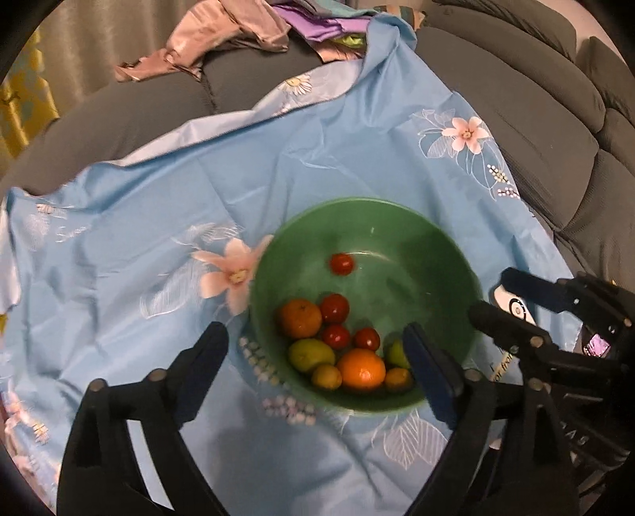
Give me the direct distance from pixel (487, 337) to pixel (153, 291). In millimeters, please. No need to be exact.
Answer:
406 millimetres.
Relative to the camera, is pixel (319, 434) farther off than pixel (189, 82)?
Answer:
No.
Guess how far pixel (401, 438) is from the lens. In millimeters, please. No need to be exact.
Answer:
184 millimetres.
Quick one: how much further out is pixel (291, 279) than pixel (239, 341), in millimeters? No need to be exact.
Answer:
43 millimetres.
